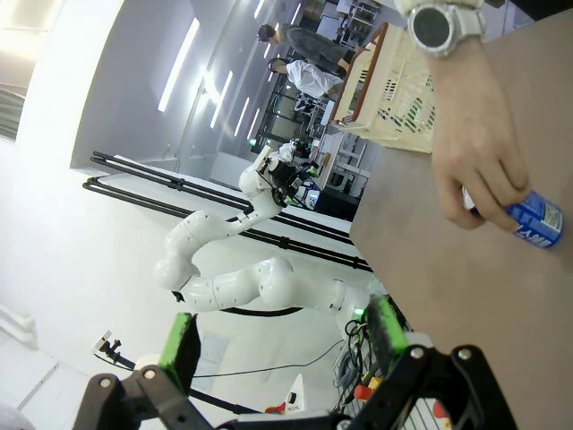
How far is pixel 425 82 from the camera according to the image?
0.640 m

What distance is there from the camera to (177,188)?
1569 millimetres

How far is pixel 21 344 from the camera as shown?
6.545ft

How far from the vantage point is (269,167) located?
929mm

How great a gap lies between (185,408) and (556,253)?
393 millimetres

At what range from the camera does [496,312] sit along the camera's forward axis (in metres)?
0.350

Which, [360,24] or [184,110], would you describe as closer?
[184,110]

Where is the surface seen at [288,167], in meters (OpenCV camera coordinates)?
(0.006, -0.155, 0.918)

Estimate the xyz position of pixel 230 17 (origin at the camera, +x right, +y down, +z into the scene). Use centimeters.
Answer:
(-72.5, -263.4, 355.7)

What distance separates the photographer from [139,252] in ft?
6.190

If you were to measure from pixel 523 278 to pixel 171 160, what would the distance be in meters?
3.780

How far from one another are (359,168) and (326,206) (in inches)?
62.12

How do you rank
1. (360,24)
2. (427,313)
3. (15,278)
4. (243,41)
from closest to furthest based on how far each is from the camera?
(427,313)
(15,278)
(243,41)
(360,24)

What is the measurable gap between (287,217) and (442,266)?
117.0 centimetres

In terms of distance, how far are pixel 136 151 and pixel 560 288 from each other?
3.067 m

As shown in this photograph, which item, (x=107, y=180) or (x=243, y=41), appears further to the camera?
(x=243, y=41)

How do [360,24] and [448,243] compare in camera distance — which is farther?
[360,24]

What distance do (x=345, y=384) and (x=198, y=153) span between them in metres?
4.122

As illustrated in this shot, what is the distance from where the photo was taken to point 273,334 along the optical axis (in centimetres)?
212.4

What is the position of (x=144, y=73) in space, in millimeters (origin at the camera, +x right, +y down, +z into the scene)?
(-1161, -1203, 2272)

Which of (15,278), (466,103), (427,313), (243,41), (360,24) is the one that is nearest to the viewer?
(466,103)

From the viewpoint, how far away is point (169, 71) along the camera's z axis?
2705 millimetres

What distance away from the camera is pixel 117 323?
2003mm
